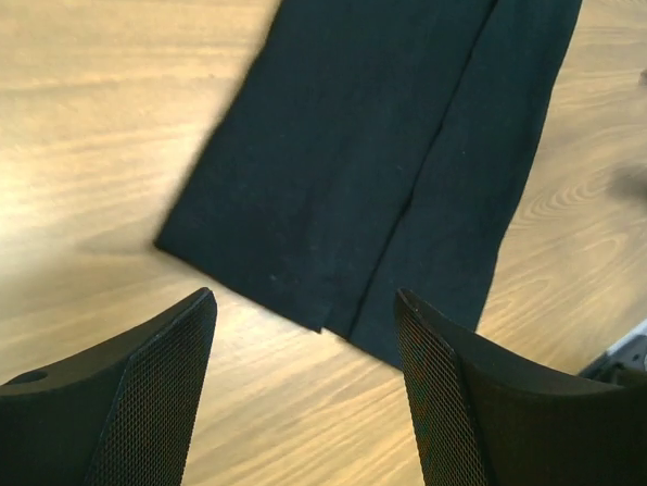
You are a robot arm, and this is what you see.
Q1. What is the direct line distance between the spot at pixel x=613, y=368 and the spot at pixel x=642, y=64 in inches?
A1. 15.6 in

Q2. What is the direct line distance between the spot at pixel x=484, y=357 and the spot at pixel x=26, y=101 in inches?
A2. 8.8 in

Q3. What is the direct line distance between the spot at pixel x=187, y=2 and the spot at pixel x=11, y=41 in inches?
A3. 3.6 in

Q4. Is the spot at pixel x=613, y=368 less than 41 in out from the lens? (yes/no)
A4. yes

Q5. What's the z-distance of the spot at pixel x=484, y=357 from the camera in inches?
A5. 3.4 in

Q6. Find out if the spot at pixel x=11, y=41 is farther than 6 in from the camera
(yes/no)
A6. yes

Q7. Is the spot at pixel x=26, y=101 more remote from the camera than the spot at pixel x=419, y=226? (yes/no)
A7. no

